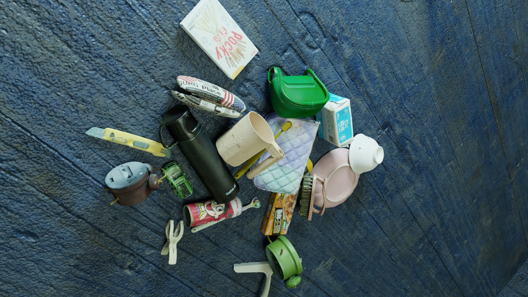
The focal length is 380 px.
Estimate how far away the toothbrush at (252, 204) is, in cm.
95.4
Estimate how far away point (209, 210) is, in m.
0.88
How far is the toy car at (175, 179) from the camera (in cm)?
83.6
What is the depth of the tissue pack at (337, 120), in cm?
97.1
